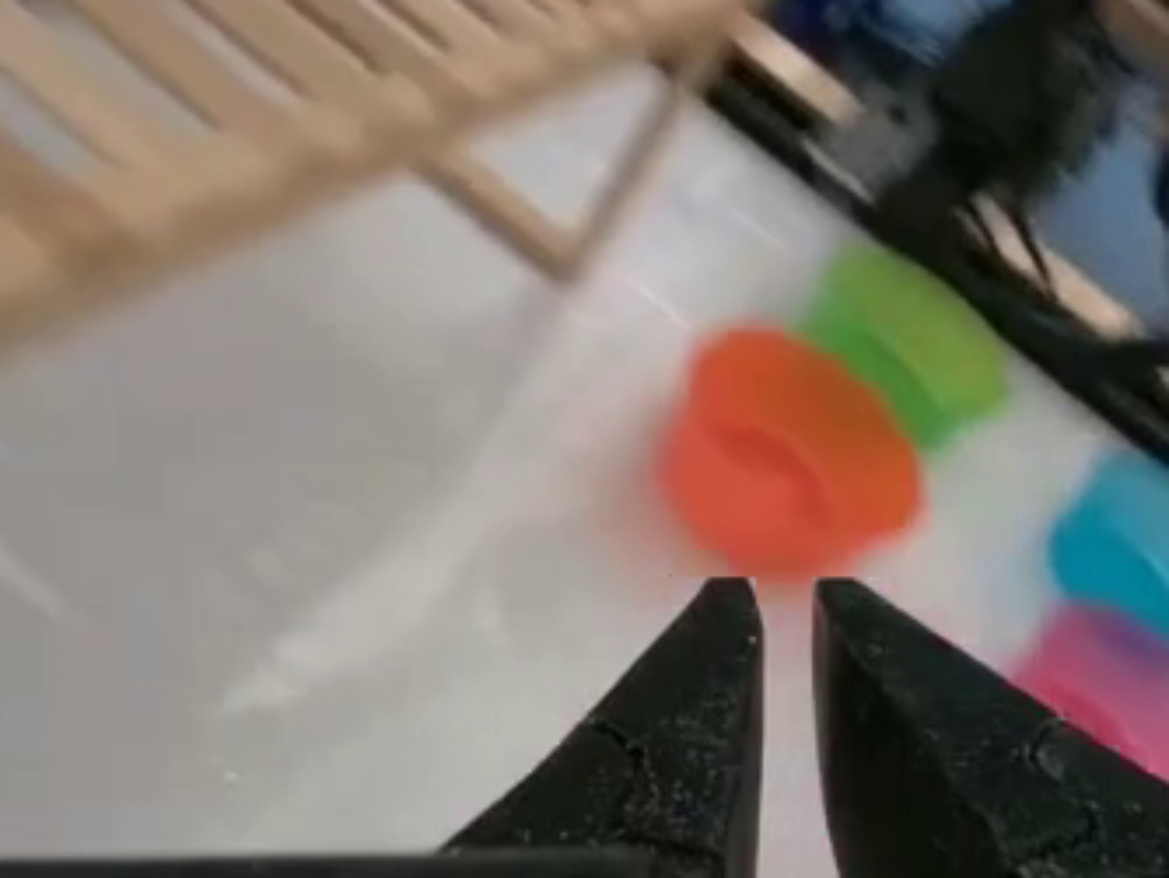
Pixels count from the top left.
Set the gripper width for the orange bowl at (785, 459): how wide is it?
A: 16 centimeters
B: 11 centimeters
B
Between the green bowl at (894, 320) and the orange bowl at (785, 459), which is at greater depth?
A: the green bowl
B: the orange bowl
A
